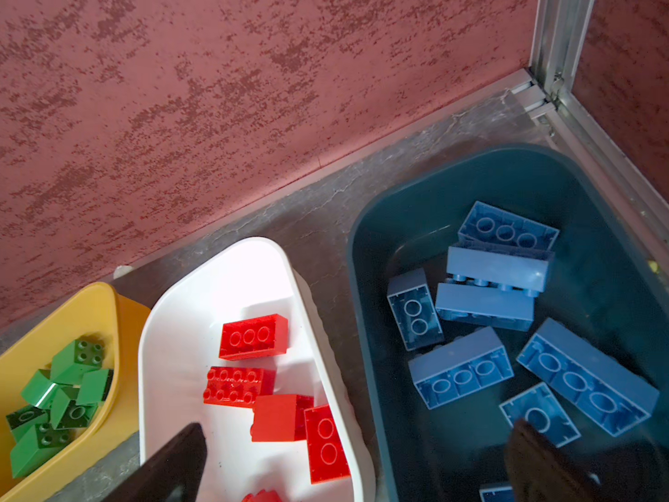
If objects are stored in an array ordered by image column, with index 0 at the left, which gets the last index: the small light-blue brick @ [483, 305] or the blue lego @ [611, 393]?
Answer:
the blue lego
If I want to set a napkin beside the small light-blue brick @ [483, 305] on the side away from the blue lego @ [611, 393], which side of the small light-blue brick @ [483, 305] is that in the image, right or left?
Answer:
left
Moving your eyes upward from the bottom of the picture, which do you hit first: the small light-blue brick @ [483, 305] or the blue lego @ [611, 393]?
Answer:
the blue lego
